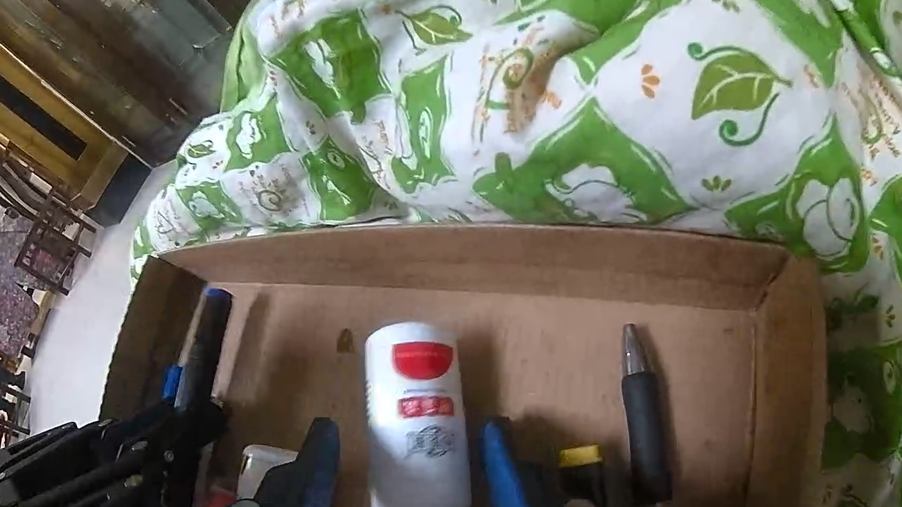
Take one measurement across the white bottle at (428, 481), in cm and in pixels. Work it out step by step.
Physical size: about 2.8 cm
Edge pixels: (370, 484), (469, 480)
Size in the image = sqrt((469 - 370)^2 + (484 - 480)^2) = 99 px
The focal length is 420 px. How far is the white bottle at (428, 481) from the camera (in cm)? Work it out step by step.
Depth = focal length * physical size / size in the image = 420 * 2.8 / 99 = 11.9 cm
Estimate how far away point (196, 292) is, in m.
0.244
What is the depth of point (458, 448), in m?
0.115
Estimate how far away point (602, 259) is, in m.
0.108
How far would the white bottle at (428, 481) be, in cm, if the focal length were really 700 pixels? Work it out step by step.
Depth = focal length * physical size / size in the image = 700 * 2.8 / 99 = 19.8 cm
